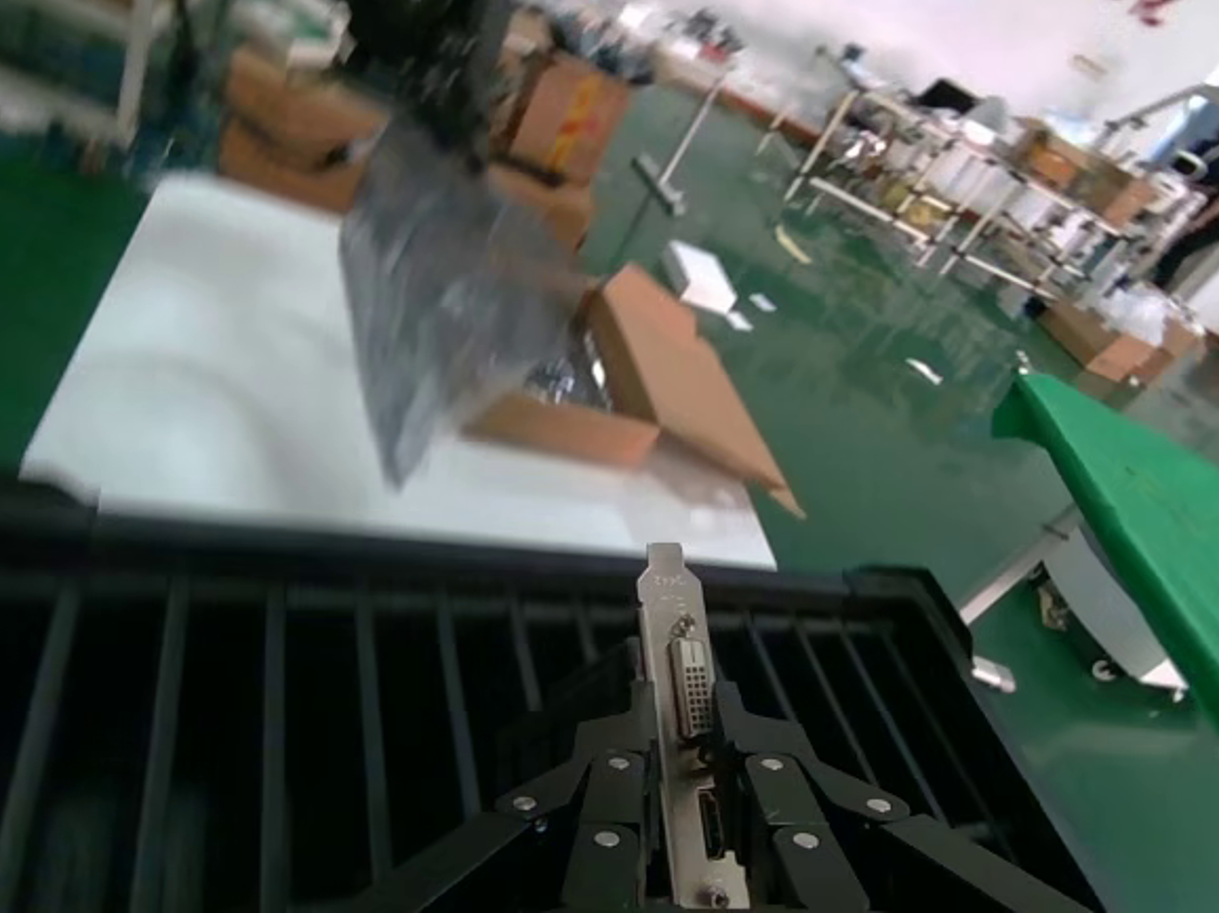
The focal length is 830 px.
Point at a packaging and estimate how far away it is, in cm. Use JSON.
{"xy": [573, 104], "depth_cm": 200.1}
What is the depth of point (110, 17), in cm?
162.8
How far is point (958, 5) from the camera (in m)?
4.675
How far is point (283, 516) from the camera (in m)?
0.545
